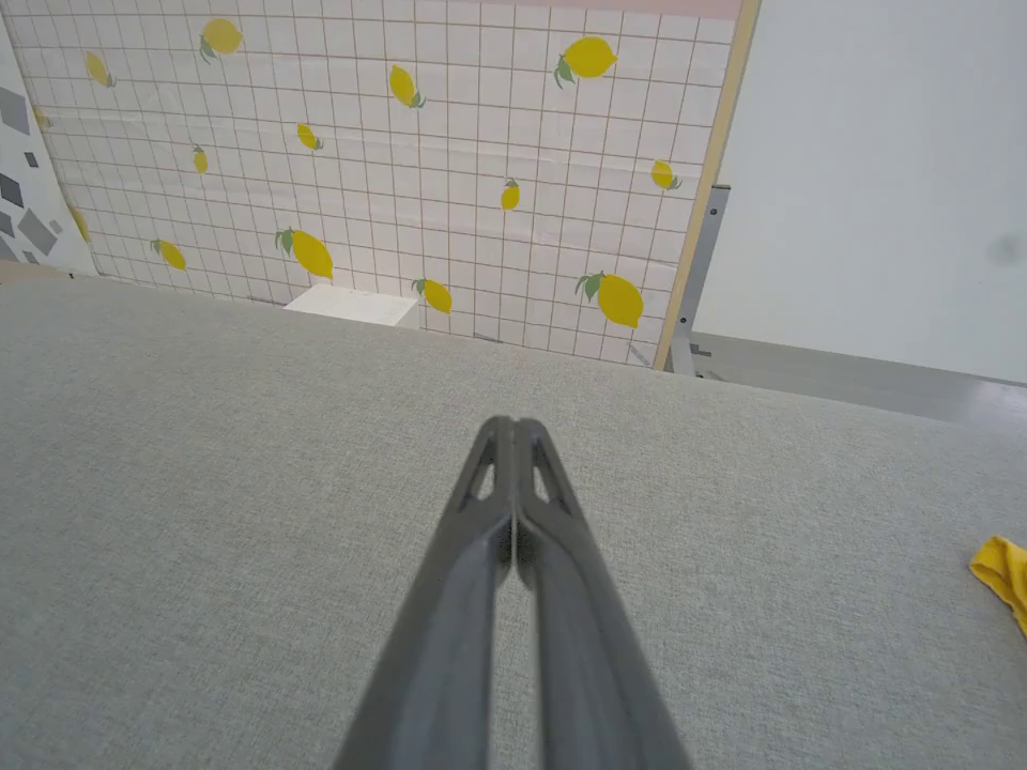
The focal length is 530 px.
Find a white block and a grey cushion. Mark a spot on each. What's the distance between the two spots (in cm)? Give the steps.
White block: at (368, 306), depth ≈ 98.3 cm
Grey cushion: at (135, 468), depth ≈ 30.1 cm
Difference in the image plane ≈ 19.5 cm
Depth difference = 98.3 - 30.1 = 68.2 cm
Total distance = sqrt(difference in the image plane^2 + depth difference^2) = sqrt(19.5^2 + 68.2^2) = 70.9 cm
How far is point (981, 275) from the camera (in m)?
0.893
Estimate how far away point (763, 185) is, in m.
0.907
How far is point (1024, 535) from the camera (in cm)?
30.1
